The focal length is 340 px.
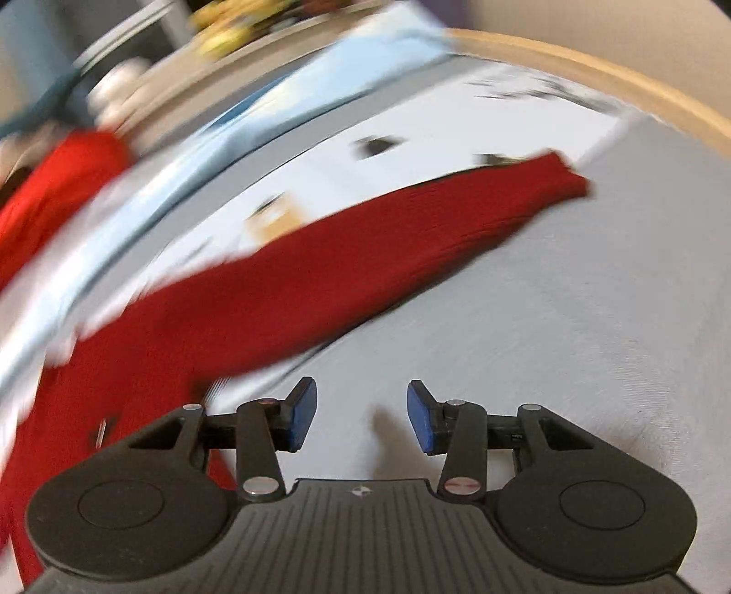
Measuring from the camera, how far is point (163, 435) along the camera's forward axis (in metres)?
0.075

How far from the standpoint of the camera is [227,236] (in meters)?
0.413

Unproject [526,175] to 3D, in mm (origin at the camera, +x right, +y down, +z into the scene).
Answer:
(161, -129, 292)

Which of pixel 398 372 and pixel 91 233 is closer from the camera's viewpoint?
pixel 398 372

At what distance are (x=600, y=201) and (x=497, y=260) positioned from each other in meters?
0.134

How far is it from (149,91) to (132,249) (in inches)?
33.04

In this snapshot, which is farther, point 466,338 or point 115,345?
point 115,345

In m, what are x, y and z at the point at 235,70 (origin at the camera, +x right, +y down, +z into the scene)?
(-0.436, -0.810, 0.914)

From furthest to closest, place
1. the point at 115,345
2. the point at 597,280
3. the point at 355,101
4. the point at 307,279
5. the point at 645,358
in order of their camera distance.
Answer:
the point at 355,101 > the point at 115,345 > the point at 307,279 > the point at 597,280 > the point at 645,358

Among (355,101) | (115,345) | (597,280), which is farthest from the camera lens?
(355,101)

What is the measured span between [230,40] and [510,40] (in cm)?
90.8

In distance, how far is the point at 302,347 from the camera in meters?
0.269

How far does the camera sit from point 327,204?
379mm

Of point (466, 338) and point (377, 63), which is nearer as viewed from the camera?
point (466, 338)

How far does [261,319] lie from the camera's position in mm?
288

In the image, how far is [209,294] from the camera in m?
0.320

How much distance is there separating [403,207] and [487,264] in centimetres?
9.7

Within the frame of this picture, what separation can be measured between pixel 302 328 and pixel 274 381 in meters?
0.048

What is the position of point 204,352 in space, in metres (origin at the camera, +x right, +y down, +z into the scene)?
(-0.142, 0.042, 0.286)

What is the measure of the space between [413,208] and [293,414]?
252mm

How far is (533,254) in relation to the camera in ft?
0.837

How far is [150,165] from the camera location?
0.609 m

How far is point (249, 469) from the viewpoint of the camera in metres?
0.063
